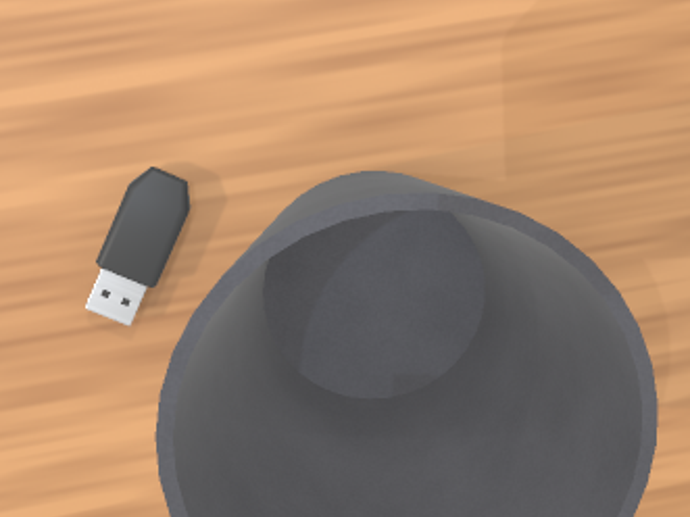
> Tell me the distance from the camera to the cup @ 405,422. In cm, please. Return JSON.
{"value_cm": 29.2}
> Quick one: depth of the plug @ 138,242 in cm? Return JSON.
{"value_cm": 28.7}
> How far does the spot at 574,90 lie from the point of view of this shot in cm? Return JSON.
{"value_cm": 29.1}
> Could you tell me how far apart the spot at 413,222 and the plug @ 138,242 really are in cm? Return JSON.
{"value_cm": 6.9}
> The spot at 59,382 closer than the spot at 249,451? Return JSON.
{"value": false}
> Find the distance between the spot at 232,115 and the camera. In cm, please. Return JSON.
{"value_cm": 28.9}
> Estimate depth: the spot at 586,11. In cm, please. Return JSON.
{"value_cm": 28.6}
